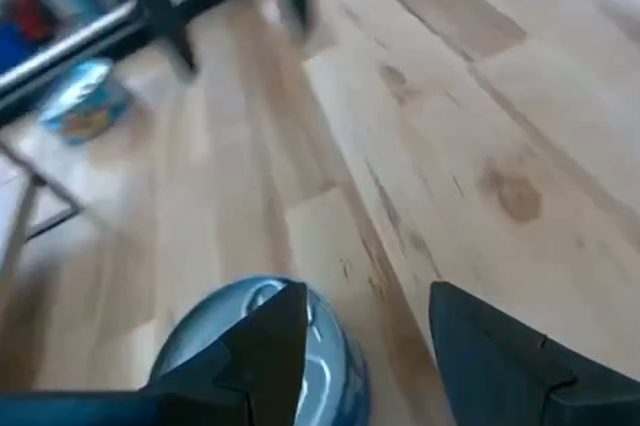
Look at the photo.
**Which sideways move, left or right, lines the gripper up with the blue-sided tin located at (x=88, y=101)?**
left

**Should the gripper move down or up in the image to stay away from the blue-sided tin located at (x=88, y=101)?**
down

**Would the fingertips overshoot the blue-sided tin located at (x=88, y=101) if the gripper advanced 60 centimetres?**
yes

